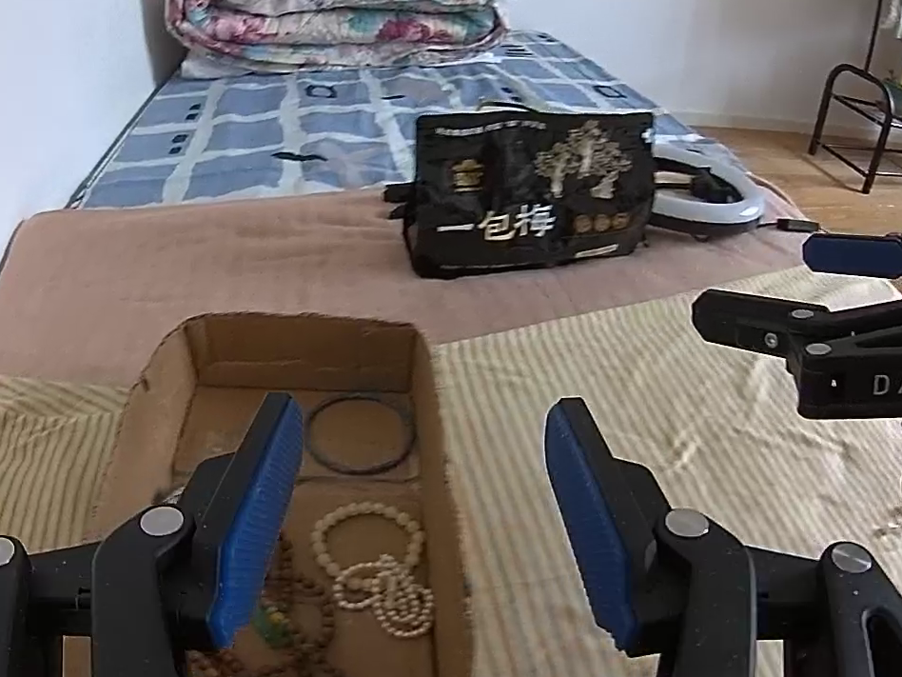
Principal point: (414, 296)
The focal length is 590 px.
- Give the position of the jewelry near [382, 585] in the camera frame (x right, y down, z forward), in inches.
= (-0.8, 6.7, 10.8)
